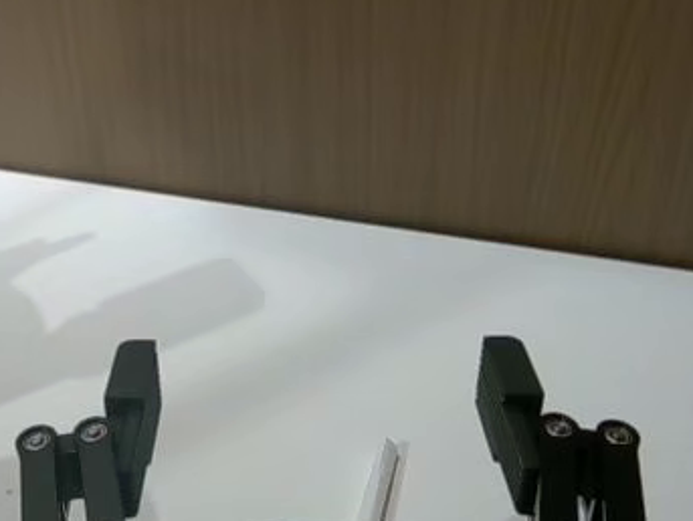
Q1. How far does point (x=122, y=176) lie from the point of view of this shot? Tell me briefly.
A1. Its depth is about 47.7 centimeters.

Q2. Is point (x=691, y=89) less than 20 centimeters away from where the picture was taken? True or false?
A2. False.

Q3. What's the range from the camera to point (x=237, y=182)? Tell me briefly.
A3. 46.0 centimeters, roughly.

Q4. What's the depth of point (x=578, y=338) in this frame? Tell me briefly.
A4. Around 37.7 centimeters.

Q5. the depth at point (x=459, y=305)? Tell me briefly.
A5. Around 39.3 centimeters.

